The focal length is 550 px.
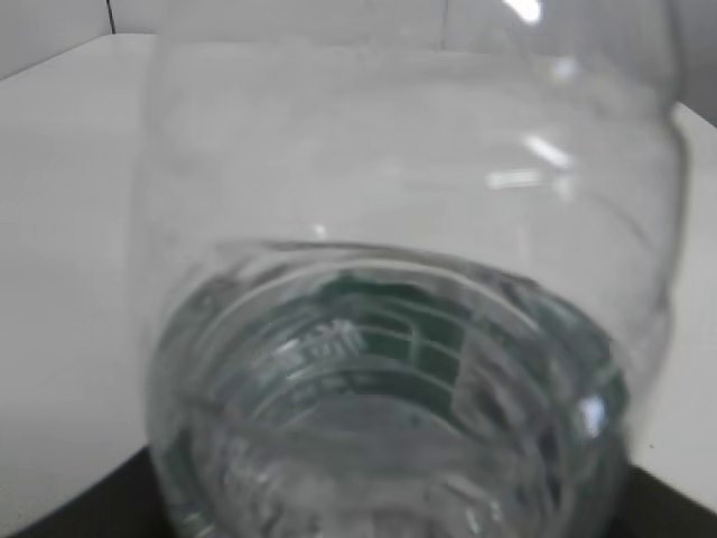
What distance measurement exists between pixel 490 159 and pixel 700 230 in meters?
0.124

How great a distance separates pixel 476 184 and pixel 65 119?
0.284m

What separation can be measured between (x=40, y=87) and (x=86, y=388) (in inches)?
14.45

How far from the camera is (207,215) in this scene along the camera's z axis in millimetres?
272

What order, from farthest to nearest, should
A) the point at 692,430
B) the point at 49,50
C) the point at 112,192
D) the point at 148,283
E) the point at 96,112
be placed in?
1. the point at 49,50
2. the point at 96,112
3. the point at 112,192
4. the point at 148,283
5. the point at 692,430

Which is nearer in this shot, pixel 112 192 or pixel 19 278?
pixel 19 278

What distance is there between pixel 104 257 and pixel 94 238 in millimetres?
19

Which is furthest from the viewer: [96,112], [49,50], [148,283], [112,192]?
[49,50]

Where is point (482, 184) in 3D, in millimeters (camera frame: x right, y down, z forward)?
(73, -39, 326)

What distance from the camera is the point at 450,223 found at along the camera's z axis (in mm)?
287

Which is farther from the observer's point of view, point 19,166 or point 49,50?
point 49,50

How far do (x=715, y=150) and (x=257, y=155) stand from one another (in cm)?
31.6

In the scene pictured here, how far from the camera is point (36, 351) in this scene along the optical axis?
7.26 inches

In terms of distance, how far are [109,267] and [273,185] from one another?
0.104 metres

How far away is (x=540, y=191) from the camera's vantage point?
12.60 inches

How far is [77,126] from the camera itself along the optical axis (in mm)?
377

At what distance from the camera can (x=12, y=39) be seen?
48.1 cm

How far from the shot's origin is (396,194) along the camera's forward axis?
310mm

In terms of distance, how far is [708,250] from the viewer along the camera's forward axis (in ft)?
0.857

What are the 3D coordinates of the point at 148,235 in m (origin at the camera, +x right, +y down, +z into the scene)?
(-0.096, -0.007, 0.252)

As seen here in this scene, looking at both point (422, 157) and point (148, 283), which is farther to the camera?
point (422, 157)

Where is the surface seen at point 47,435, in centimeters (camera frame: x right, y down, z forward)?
(-8.7, 5.2, 15.5)

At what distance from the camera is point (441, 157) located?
1.154 feet
